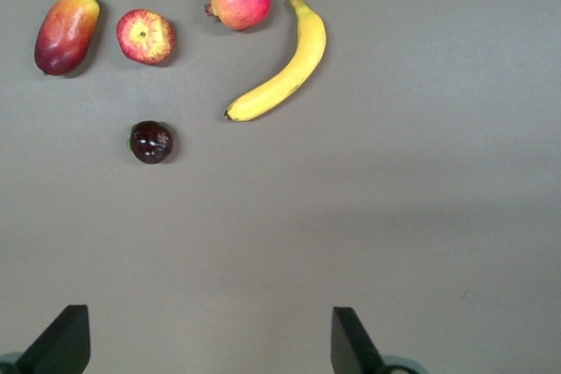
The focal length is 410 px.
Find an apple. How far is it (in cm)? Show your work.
Pixel: (146, 37)
Opposite edges: (117, 27), (174, 46)
Apparent size = √((174 − 117)² + (46 − 27)²) = 60 px
Real size ≈ 7.5 cm
Distance from the camera = focal length × real size ÷ apparent size = 410 × 7.5 ÷ 60 = 51.2 cm
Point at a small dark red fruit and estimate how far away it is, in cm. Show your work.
Pixel: (151, 140)
Opposite edges: (144, 163), (157, 122)
Apparent size = √((157 − 144)² + (163 − 122)²) = 43 px
Real size ≈ 5.9 cm
Distance from the camera = focal length × real size ÷ apparent size = 410 × 5.9 ÷ 43 = 56.3 cm
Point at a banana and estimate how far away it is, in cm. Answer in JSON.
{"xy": [271, 92], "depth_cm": 55.8}
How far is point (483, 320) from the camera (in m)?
0.62
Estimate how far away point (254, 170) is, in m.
0.61
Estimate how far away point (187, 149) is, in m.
0.61
